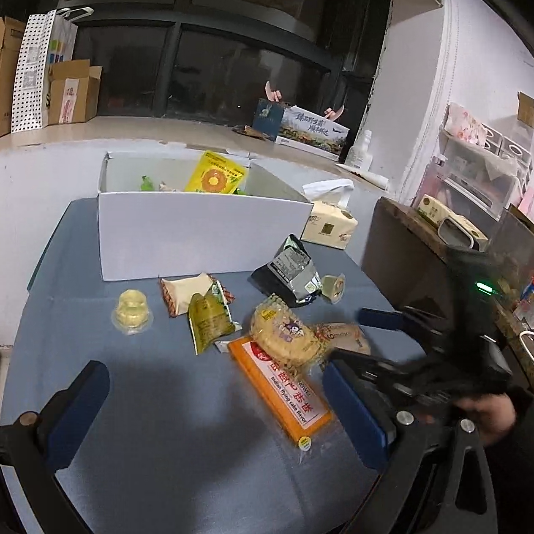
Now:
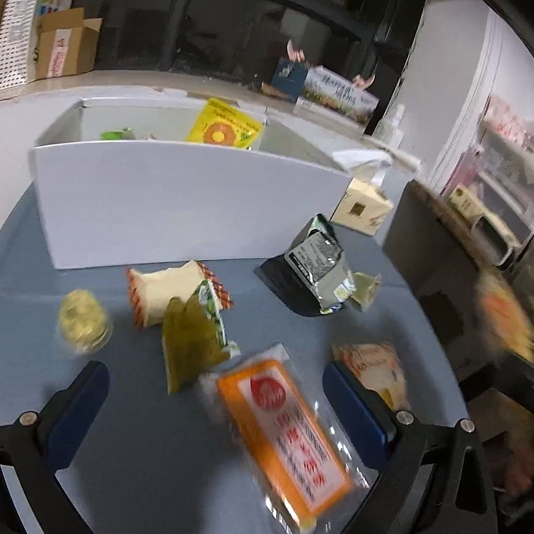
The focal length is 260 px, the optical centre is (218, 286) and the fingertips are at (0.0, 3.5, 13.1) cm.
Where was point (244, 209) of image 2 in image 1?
[237, 235]
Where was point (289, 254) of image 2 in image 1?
[270, 264]
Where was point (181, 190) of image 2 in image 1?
[195, 224]
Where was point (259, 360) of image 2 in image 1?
[255, 332]
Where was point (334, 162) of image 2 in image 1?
[301, 195]
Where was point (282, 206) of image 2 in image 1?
[263, 231]
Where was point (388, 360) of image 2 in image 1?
[352, 333]
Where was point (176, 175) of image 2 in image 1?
[192, 215]
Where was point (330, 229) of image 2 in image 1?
[300, 244]
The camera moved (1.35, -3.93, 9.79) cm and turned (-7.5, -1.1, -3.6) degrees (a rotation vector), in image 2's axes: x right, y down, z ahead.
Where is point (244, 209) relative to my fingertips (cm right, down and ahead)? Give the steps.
In image 1: (237, 235)
Lens distortion: too large to triangulate
Estimated depth ≈ 21.8 cm
Right of the camera ≈ 2.3 cm
Down from the camera ≈ -6.7 cm
Offset = (right, down, depth) - fingertips = (2.3, -6.7, 21.8) - (0.0, 3.5, 13.1) = (2.3, -10.2, 8.7) cm
Between the fingers? no
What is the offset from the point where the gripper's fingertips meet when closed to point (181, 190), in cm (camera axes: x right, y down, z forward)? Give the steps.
In image 1: (195, 224)
Lens distortion: too large to triangulate
Estimated depth ≈ 18.6 cm
Right of the camera ≈ -2.8 cm
Down from the camera ≈ -7.2 cm
Offset = (right, down, depth) - fingertips = (-2.8, -7.2, 18.6) - (0.0, 3.5, 13.1) = (-2.8, -10.7, 5.5) cm
Between the fingers? no
